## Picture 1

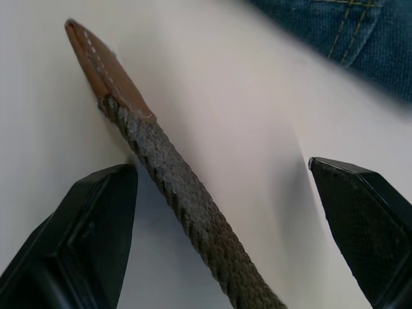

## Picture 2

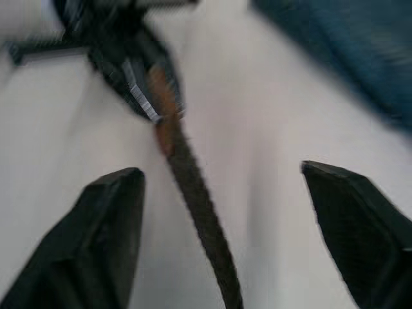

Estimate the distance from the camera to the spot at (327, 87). 0.199 m
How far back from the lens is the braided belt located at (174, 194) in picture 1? 0.065 m
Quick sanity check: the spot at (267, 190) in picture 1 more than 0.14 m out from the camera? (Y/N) N
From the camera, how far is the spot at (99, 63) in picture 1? 0.071 m
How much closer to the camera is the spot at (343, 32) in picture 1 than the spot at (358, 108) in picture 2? 0.079 m
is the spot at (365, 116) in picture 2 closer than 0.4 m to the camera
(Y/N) Y
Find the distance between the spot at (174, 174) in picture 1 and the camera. 0.072 m
